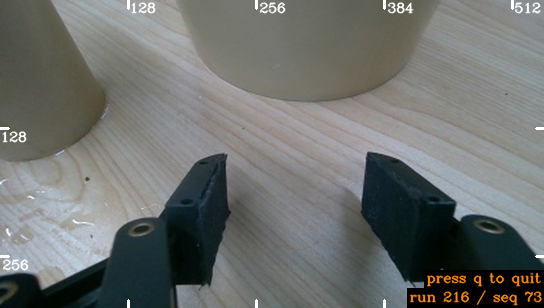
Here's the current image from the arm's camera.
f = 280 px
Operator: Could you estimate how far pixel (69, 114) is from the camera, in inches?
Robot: The camera is 4.6 inches from pixel (69, 114).
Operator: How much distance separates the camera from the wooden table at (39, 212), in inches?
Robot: The camera is 4.3 inches from the wooden table at (39, 212).
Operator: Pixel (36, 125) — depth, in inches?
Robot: Maybe 4.3 inches.
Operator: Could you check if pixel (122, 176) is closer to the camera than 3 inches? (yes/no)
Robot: No.
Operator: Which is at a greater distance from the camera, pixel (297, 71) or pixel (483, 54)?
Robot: pixel (483, 54)
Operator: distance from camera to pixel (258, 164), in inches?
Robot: 4.7 inches, roughly.
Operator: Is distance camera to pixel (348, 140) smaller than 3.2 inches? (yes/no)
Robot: No.
